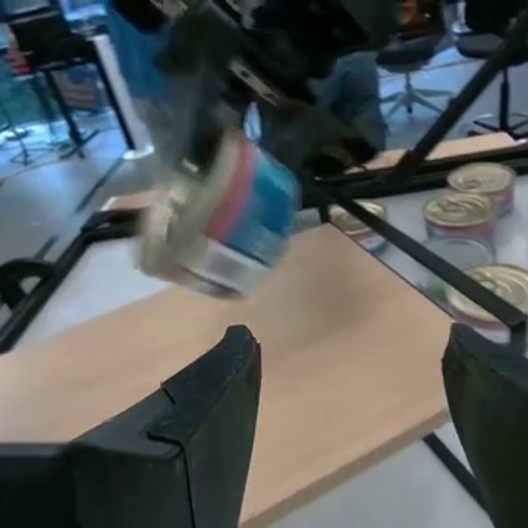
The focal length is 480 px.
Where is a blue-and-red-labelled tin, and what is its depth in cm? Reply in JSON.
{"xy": [216, 236], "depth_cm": 19.9}
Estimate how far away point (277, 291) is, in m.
0.318
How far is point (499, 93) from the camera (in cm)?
282.4
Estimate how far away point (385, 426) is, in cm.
21.2
